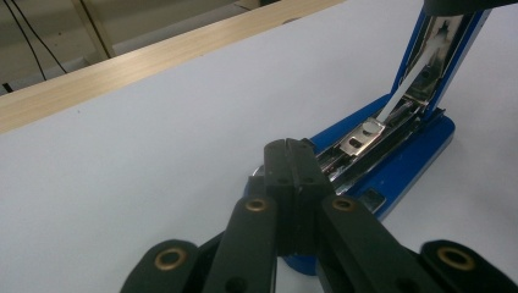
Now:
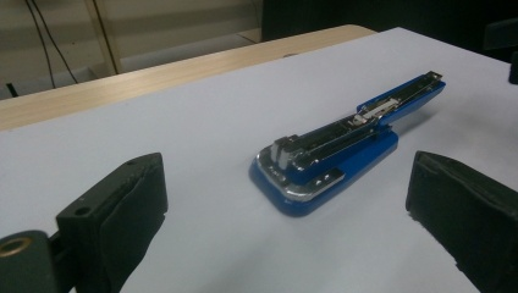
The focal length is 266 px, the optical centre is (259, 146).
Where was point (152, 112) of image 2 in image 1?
[111, 120]
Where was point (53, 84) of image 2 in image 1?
[44, 79]
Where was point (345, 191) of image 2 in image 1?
[386, 219]
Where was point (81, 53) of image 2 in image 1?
[69, 43]
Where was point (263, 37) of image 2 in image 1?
[262, 2]
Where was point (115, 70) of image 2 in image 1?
[108, 58]
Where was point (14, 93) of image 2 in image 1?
[11, 93]
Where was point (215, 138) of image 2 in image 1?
[195, 150]
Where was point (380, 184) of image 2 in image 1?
[438, 203]
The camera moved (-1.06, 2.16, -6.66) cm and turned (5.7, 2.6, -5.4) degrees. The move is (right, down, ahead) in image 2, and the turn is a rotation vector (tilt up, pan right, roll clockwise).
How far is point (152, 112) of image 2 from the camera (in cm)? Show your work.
In image 1: (111, 120)
Lens distortion: small
With the camera's turn undone = (111, 120) rotated by (-5.7, -2.6, 5.4) degrees = (98, 132)
Disparity in x = 98 - 152 = -54 px
Pixels from centre = 98 - 259 = -161 px
Depth = (focal length * move right - pixels from centre * move ahead) / disparity = (266 * (-1.06) - (-161) * (-6.66)) / (-54) = (-281.96 - 1072.26) / (-54) = -1354.22 / (-54) = 25.1 cm
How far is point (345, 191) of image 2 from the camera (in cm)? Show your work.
In image 1: (386, 219)
Lens distortion: small
With the camera's turn undone = (386, 219) rotated by (-5.7, -2.6, 5.4) degrees = (367, 258)
Disparity in y = 258 - 191 = 67 px
Pixels from centre = 258 - 146 = 112 px
Depth = (focal length * move down - pixels from centre * move ahead) / disparity = (266 * 2.16 - 112 * (-6.66)) / 67 = (574.56 - (-745.92)) / 67 = 1320.48 / 67 = 19.7 cm
